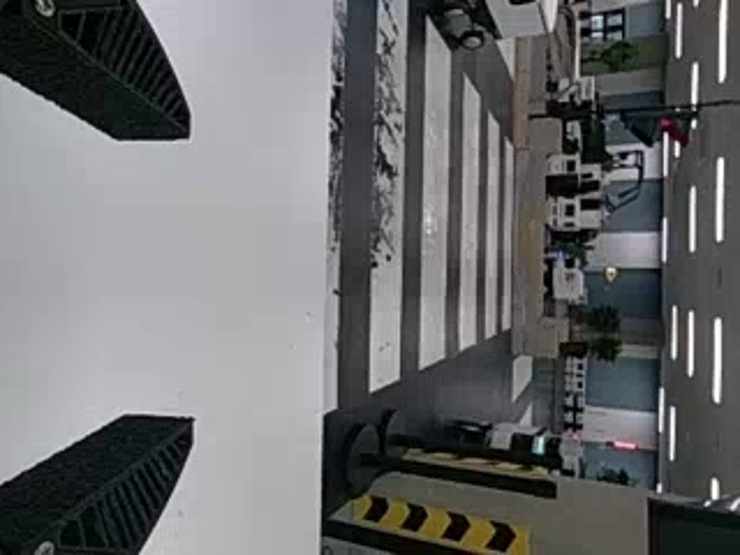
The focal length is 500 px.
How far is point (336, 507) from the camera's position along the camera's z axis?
7.172ft

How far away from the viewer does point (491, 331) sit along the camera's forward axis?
5.128 metres

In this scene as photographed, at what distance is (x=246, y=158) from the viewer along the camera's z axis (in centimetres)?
45.0

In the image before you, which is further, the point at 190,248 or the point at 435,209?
the point at 435,209

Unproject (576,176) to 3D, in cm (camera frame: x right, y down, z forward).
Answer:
(352.2, -171.2, 844.3)

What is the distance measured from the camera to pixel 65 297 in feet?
0.995

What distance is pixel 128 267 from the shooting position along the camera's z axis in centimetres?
34.3

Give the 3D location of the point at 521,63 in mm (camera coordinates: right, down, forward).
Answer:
(1855, -2620, 6074)

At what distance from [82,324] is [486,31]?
13.223 feet

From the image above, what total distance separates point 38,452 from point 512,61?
21.513 ft

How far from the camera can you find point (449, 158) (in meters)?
3.626

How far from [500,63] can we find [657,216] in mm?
8751

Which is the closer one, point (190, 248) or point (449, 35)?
point (190, 248)

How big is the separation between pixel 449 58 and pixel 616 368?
11176 mm

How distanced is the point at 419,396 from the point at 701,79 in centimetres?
834.0

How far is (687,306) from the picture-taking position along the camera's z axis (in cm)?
946.4

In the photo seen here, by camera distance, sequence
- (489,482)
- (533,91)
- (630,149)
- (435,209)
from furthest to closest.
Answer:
(630,149) → (533,91) → (435,209) → (489,482)

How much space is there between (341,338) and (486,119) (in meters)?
3.312

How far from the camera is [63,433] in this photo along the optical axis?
0.995 ft

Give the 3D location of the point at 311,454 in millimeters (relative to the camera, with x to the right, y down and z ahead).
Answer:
(-65, 196, 558)

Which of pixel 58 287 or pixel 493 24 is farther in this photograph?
pixel 493 24

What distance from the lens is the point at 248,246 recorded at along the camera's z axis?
0.457 metres

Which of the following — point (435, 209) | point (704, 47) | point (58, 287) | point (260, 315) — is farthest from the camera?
point (704, 47)
